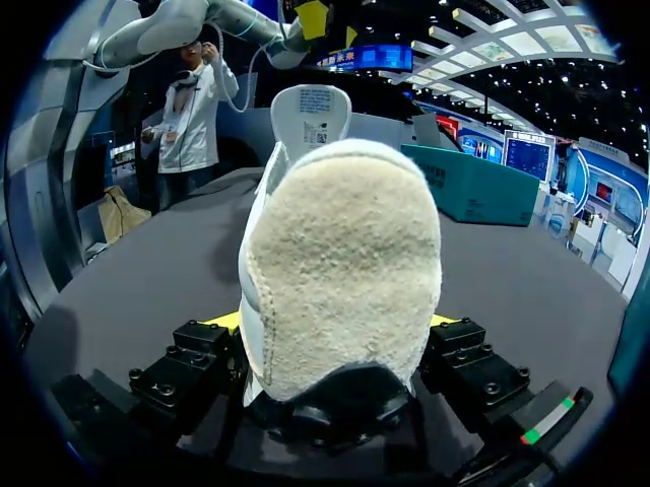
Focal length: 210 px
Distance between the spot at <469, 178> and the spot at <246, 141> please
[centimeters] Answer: 256.4 cm
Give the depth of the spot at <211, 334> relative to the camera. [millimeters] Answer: 68 mm
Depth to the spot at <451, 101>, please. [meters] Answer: 4.613 m
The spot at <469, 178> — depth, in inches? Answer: 13.7 in
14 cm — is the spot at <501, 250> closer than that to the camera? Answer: no
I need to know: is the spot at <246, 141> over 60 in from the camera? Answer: yes
